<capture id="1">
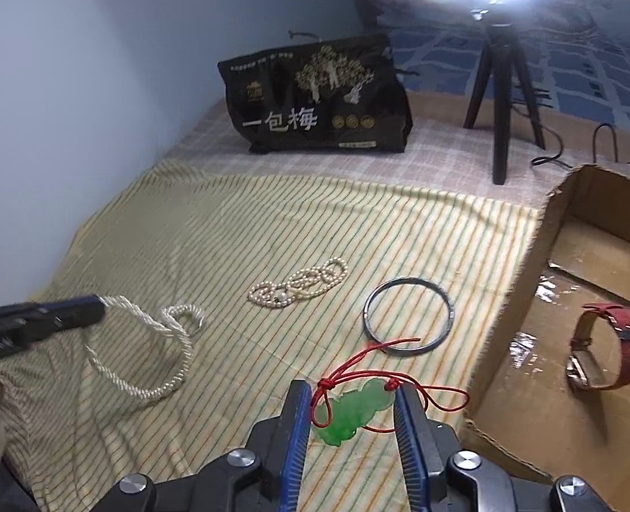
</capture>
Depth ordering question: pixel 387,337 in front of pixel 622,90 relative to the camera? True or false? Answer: true
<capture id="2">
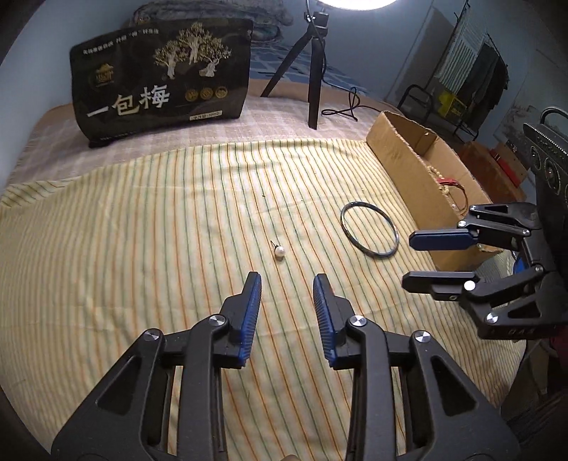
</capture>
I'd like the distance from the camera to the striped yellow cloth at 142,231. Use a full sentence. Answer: In camera coordinates, the striped yellow cloth at 142,231 has a depth of 15.4 cm.
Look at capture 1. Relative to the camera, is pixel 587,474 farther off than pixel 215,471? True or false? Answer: true
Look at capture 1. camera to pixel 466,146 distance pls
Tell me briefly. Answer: The range from the camera to pixel 466,146 is 41.2 cm.
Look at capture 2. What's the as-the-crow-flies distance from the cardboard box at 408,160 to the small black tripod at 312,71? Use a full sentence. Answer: The real-world distance between the cardboard box at 408,160 and the small black tripod at 312,71 is approximately 20.4 cm.
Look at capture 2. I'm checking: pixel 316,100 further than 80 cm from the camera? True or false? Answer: false
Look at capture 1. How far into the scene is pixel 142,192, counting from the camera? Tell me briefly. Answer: In camera coordinates, pixel 142,192 has a depth of 52.6 cm.
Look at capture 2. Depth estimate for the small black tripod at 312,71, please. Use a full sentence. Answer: From the lens, the small black tripod at 312,71 is about 28.7 cm away.
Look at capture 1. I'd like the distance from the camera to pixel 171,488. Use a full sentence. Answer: From the look of it, pixel 171,488 is 6.8 cm from the camera.
